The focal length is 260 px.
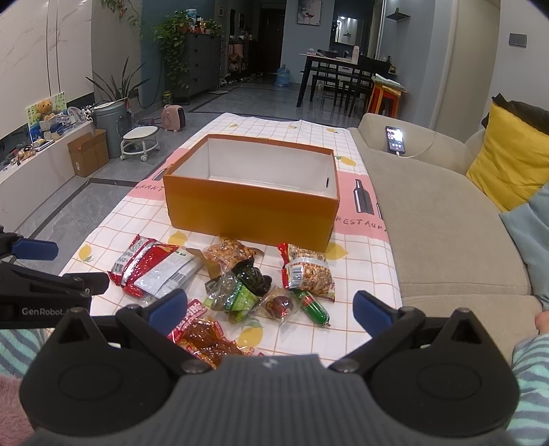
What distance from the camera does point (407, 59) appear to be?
2.17 metres

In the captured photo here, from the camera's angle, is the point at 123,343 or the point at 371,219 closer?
the point at 123,343

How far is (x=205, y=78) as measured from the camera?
10.134 feet

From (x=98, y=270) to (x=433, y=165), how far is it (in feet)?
3.72

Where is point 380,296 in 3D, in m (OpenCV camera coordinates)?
(0.174, 0.105, 0.380)

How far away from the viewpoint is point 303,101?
134.02 inches

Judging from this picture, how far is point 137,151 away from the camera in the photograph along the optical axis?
1620 millimetres

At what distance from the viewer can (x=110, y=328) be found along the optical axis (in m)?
0.07

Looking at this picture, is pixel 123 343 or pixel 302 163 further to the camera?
pixel 302 163

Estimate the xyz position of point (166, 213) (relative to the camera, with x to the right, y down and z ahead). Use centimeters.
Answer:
(-21.7, -3.6, 49.9)

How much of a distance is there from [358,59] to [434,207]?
9.332 ft

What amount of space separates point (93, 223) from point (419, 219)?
132.1 centimetres

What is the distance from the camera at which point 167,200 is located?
42.7cm

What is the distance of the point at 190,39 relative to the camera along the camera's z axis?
2344 mm

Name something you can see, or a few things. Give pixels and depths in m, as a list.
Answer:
- empty orange box (250, 209): 0.411 m
- desk (353, 274): 0.416 m

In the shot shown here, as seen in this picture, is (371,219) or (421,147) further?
(421,147)

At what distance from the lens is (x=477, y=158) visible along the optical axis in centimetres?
82.1

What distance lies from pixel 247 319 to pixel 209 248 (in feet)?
0.46
